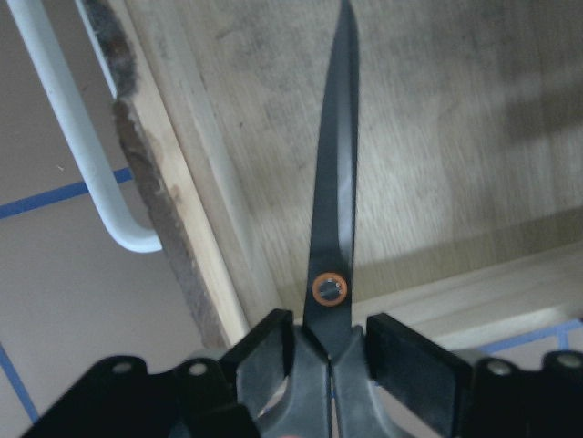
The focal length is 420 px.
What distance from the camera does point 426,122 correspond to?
0.210 metres

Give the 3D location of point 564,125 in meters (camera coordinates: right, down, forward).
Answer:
(0.138, -0.047, 0.215)

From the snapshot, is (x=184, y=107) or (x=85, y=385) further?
(x=184, y=107)

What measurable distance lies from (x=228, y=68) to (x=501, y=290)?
17.6 centimetres

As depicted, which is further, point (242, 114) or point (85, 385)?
point (242, 114)

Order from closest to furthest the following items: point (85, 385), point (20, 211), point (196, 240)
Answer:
point (85, 385) < point (196, 240) < point (20, 211)

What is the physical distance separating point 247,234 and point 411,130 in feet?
0.317

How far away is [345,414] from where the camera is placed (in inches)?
4.86

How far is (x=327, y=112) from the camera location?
0.132 meters

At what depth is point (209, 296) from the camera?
0.162 meters

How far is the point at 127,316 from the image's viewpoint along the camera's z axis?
34.0 centimetres

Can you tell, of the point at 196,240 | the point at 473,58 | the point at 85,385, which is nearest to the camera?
the point at 85,385

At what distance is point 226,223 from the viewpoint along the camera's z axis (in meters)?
0.191

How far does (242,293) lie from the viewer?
0.622 feet

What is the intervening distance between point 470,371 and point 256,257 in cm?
12.8

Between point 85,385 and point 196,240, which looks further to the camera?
point 196,240

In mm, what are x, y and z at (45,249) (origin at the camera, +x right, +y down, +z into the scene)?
(-195, 25, 328)

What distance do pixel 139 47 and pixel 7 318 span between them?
0.282m

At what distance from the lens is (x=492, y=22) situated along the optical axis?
201 mm

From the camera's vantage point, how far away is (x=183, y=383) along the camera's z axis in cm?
9.6

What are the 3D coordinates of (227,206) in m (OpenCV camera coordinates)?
(-0.032, -0.005, 0.196)

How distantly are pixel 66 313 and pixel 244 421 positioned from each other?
312 mm

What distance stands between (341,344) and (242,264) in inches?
2.96
